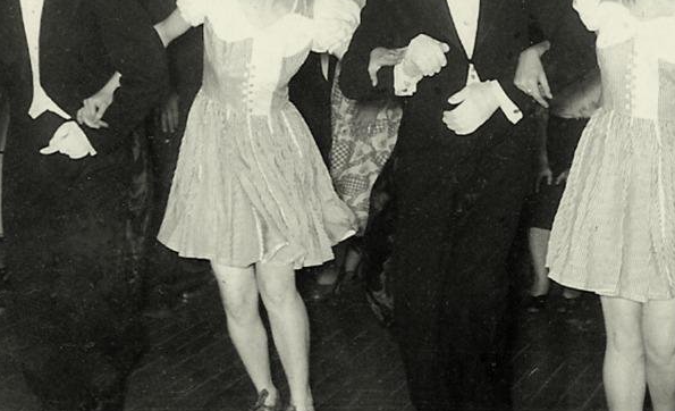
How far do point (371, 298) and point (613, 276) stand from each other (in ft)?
5.08

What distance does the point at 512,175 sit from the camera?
3.23 metres

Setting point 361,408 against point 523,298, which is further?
point 523,298

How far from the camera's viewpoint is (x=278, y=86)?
3348mm

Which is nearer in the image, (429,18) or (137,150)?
(429,18)

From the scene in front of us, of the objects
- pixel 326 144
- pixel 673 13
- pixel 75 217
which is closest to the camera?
pixel 673 13

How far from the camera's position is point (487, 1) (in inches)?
125

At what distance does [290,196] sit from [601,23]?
0.89 metres

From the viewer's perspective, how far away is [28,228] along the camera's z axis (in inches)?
139

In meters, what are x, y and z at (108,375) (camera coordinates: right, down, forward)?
(-0.63, 0.47, 3.60)

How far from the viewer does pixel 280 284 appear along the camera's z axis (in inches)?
133

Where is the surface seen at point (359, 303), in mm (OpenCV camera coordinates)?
(81, 367, 4875)

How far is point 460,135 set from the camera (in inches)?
126

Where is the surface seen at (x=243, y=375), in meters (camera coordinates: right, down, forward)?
(-0.29, 0.53, 4.08)

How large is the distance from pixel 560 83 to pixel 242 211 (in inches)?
34.0

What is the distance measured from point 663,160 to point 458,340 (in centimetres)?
71

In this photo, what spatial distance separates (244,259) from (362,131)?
1615 mm

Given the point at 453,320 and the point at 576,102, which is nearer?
the point at 453,320

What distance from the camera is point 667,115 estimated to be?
9.75 feet

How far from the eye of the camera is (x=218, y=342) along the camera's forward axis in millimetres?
4422

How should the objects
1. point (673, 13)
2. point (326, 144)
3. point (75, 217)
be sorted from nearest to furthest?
point (673, 13) → point (75, 217) → point (326, 144)

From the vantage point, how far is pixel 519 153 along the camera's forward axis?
3233mm

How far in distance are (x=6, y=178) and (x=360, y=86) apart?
103 centimetres
